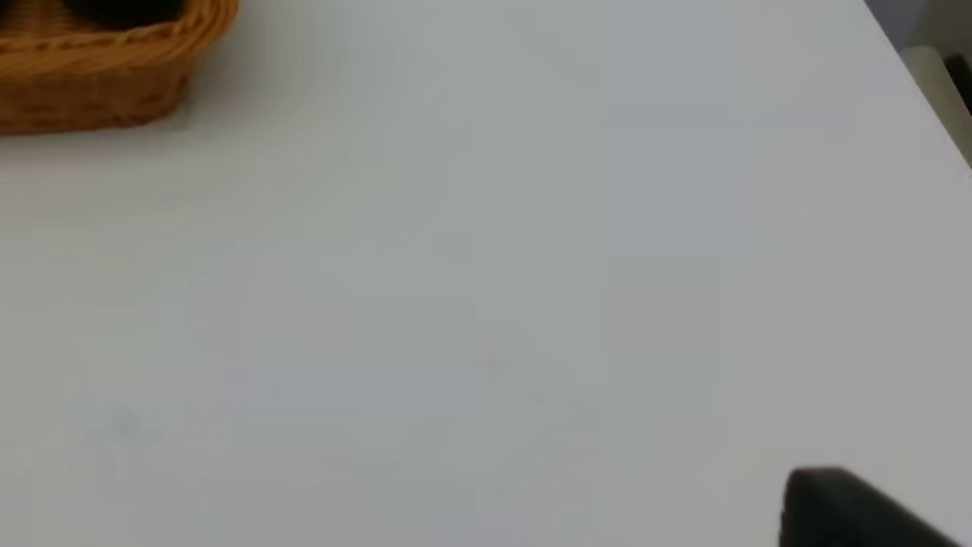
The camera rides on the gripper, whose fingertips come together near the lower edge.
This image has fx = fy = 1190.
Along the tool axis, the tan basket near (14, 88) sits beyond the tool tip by 39 centimetres.
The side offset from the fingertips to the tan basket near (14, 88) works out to 14 centimetres left.
